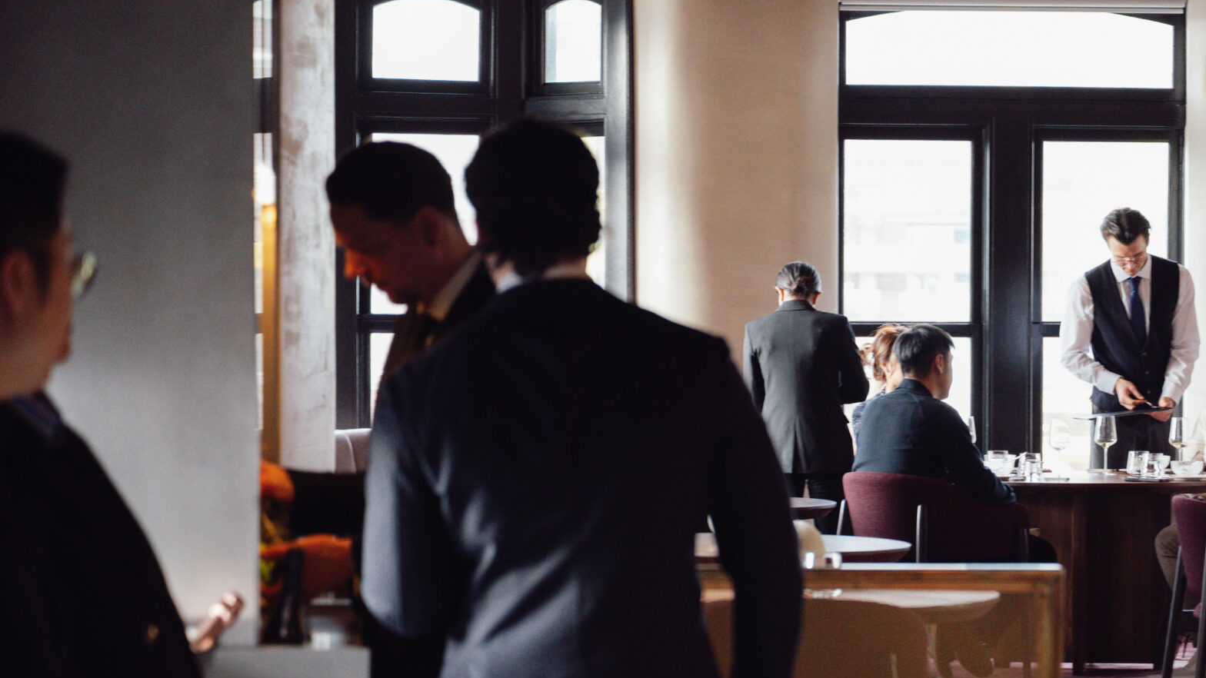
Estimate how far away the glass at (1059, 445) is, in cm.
1530.0
